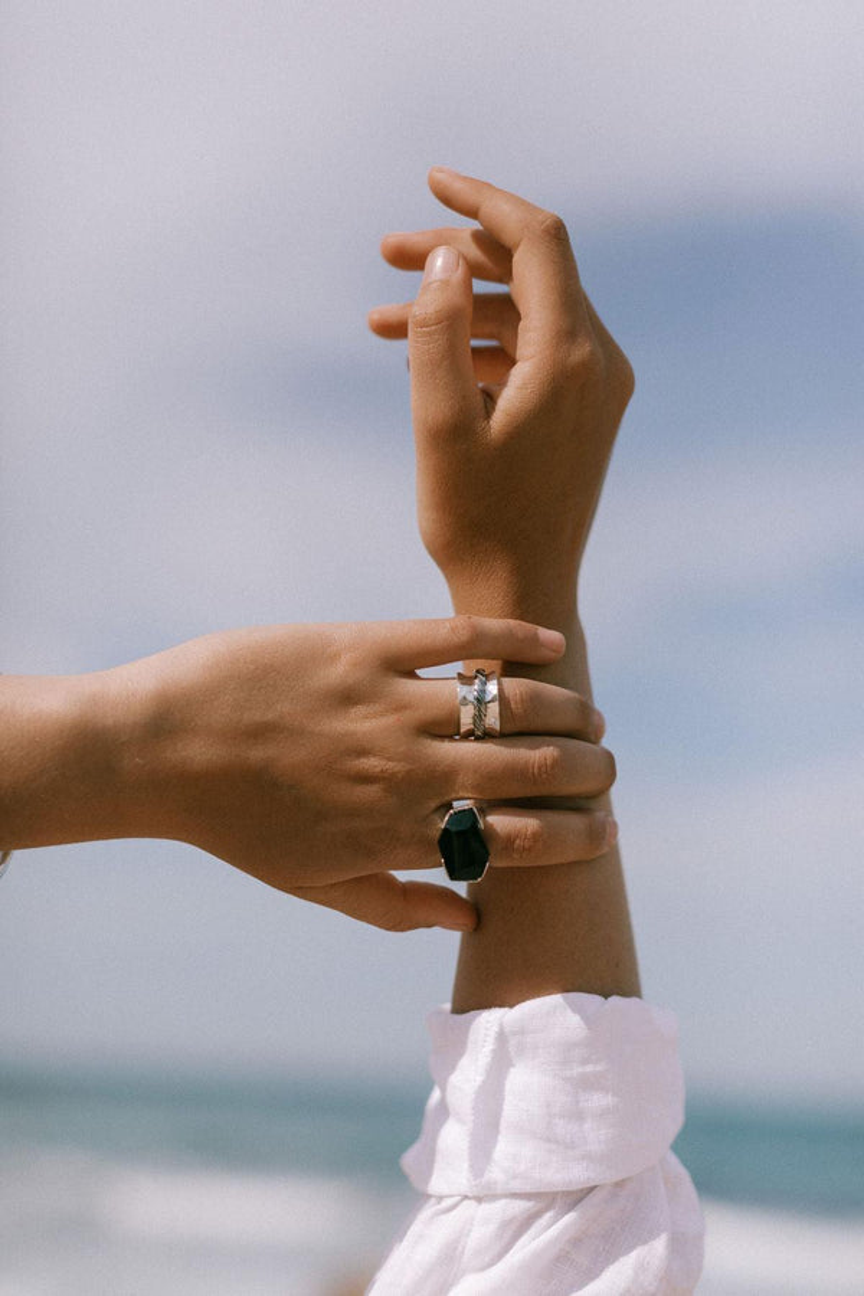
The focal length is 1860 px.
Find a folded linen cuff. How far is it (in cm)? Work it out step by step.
Pixel: (546, 1098)
Edges: (402, 1158), (676, 1060)
Span in pixels = √((676 − 402)² + (1158 − 1060)²) = 291 px
Actual span ≈ 9.8 cm
Distance = focal length × actual span / span in pixels = 1860 × 9.8 / 291 = 62.6 cm
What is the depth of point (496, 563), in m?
0.69
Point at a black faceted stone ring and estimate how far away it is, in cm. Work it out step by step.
Pixel: (464, 843)
Edges: (461, 801), (465, 880)
Span in pixels = √((465 − 461)² + (880 − 801)²) = 79 px
Actual span ≈ 2.7 cm
Distance = focal length × actual span / span in pixels = 1860 × 2.7 / 79 = 63.6 cm
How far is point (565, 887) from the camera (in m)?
0.66
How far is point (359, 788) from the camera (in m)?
0.65
